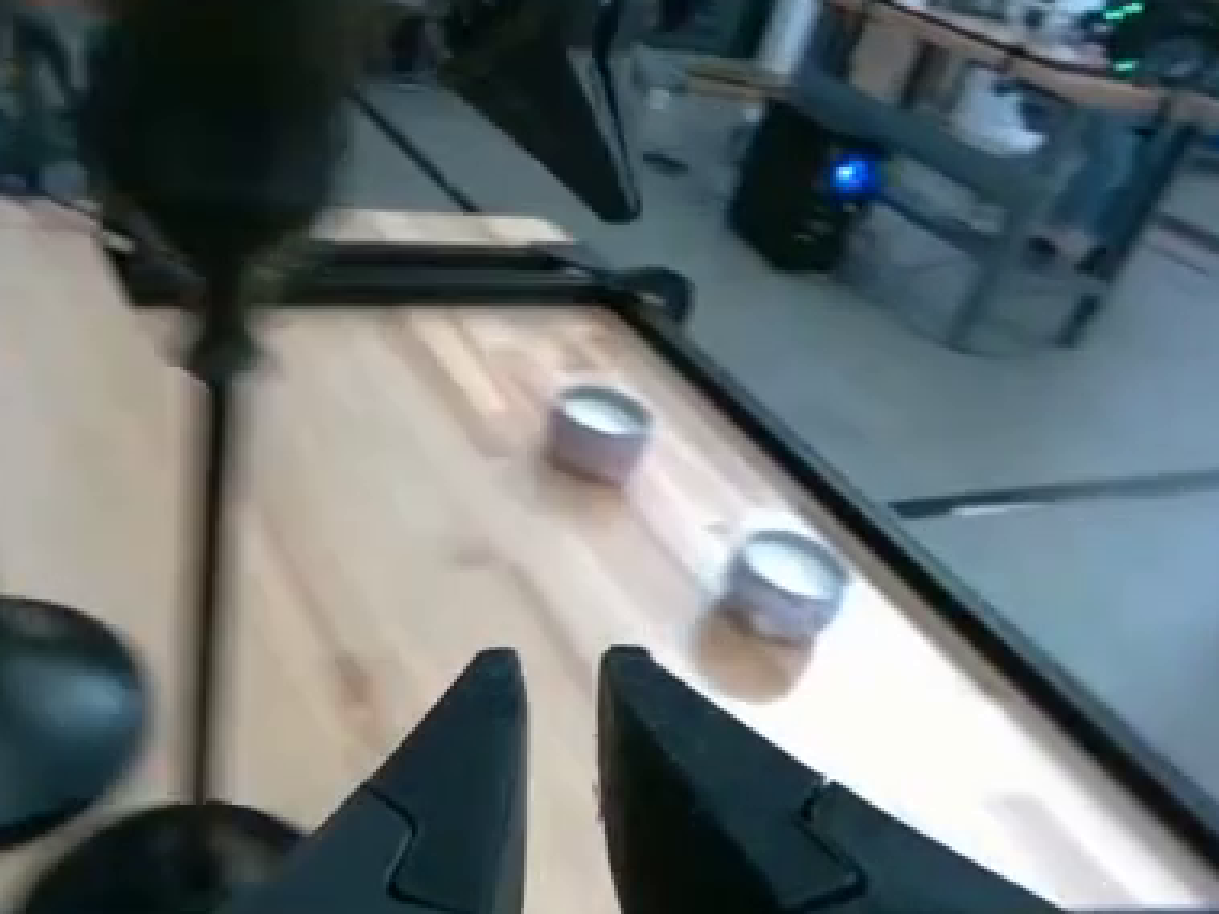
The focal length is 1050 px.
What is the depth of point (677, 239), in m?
3.61
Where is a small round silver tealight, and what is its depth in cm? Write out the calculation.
Position in the image: (599, 426)
Endpoints: (552, 417), (644, 447)
Apparent size = sqrt((644 - 552)^2 + (447 - 417)^2) = 97 px
Real size ≈ 5.8 cm
Depth = focal length * real size / apparent size = 1050 * 5.8 / 97 = 62.8 cm
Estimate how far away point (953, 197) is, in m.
3.58
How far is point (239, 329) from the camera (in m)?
0.12
